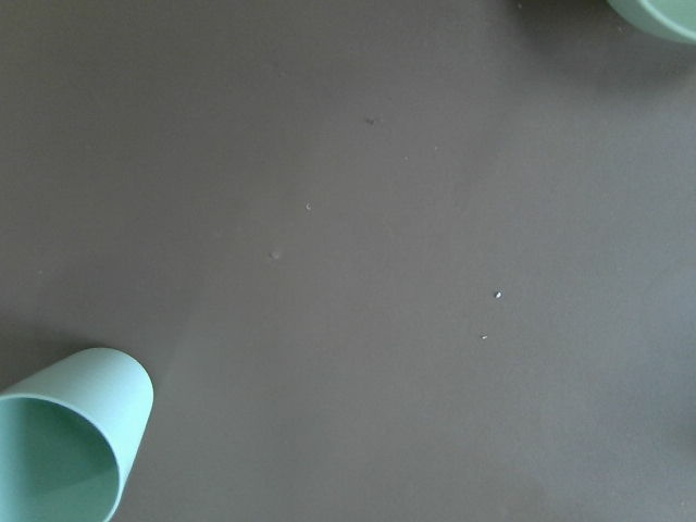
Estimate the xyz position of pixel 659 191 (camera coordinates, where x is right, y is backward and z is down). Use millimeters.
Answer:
(186, -300, -40)

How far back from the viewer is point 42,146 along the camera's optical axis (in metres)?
0.270

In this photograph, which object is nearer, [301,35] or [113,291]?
[301,35]

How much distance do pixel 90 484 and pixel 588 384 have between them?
0.298 m

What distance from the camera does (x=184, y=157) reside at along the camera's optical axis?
10.89 inches

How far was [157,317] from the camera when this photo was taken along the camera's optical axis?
11.58 inches

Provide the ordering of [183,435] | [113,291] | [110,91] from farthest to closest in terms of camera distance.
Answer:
[183,435] > [113,291] > [110,91]

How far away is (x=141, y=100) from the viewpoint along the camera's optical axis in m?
0.269

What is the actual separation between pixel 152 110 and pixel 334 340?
0.165m

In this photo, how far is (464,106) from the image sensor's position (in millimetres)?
282

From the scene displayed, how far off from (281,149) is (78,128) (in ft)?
0.354

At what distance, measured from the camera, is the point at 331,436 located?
12.53 inches

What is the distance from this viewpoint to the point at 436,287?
0.303 metres

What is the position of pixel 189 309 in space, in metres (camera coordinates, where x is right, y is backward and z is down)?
(-0.093, -0.294, 0.029)

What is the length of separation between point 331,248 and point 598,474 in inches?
9.40

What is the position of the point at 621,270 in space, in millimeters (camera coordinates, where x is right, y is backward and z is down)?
(167, -309, 7)

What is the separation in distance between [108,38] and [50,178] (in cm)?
8.1

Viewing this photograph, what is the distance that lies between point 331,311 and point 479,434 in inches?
5.03

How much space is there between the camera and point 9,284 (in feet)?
0.931

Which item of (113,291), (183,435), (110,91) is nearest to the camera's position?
(110,91)

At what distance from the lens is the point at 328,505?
328mm

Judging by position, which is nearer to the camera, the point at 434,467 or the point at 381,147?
the point at 381,147
